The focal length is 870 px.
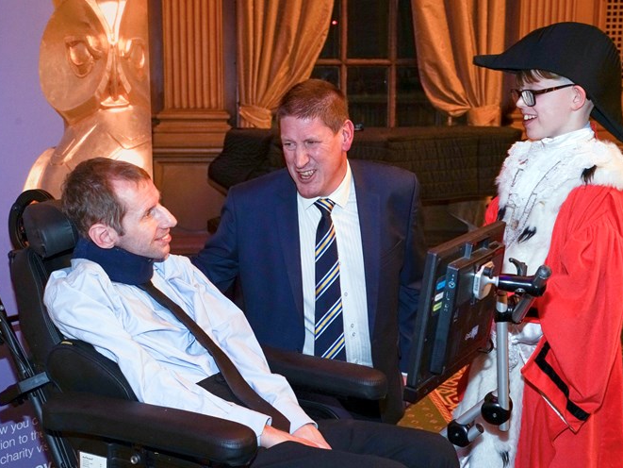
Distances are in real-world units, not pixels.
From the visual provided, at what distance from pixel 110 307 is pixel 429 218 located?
465 cm

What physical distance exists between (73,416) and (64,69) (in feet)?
4.23

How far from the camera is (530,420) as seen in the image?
238cm

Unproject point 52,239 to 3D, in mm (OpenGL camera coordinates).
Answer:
(-649, -13, -2178)

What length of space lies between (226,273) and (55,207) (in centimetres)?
59

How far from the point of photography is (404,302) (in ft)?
8.79

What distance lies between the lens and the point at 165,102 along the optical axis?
611 centimetres

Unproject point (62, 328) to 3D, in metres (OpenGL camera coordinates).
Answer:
(-0.60, -0.23, -2.09)

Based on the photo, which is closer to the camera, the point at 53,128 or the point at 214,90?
the point at 53,128

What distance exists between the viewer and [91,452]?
2.07 meters

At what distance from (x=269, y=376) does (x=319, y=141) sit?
0.66 metres

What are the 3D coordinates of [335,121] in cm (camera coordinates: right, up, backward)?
(7, 32, -245)

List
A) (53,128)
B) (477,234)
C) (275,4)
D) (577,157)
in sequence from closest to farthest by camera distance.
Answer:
(477,234) → (577,157) → (53,128) → (275,4)

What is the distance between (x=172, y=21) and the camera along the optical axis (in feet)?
19.5

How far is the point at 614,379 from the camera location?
228cm

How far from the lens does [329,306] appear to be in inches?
98.1

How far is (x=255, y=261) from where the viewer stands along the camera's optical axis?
256cm

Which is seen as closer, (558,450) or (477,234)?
(477,234)

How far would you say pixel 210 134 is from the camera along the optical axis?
240 inches

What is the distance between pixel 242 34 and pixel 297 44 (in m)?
0.40

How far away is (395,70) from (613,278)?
15.6 ft

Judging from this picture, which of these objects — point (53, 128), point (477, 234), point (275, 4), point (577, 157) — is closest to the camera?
point (477, 234)
